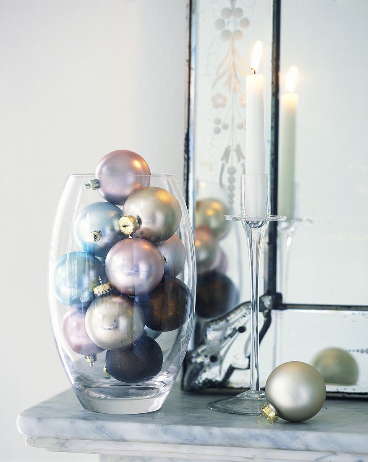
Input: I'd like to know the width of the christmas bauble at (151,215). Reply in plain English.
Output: Around 2.3 inches, I'd say.
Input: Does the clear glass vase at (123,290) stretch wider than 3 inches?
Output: yes
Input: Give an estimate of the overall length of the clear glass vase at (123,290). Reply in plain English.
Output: 9.6 inches or so.
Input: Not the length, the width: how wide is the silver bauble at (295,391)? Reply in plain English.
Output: I'd say 2.4 inches.
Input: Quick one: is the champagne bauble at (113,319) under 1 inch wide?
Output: no
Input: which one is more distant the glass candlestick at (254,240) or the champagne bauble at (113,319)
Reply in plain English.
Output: The glass candlestick, it's more distant.
